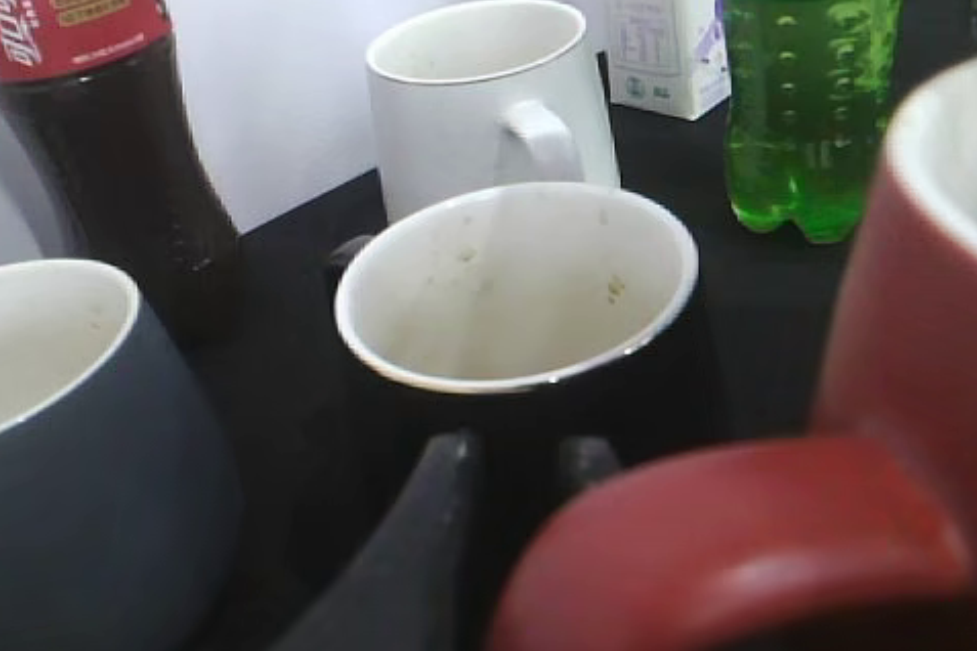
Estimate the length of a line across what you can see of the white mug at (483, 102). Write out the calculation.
Real size: about 8.0 cm
Endpoints: (373, 121), (600, 84)
Size in the image = sqrt((600 - 373)^2 + (121 - 84)^2) = 230 px
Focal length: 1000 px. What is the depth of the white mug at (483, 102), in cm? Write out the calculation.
Distance from the camera = focal length * real size / size in the image = 1000 * 8.0 / 230 = 34.8 cm
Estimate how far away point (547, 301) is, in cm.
25.8
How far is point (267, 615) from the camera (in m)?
0.248
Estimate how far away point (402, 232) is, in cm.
24.0
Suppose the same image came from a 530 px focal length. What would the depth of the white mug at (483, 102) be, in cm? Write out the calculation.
Distance from the camera = focal length * real size / size in the image = 530 * 8.0 / 230 = 18.4 cm
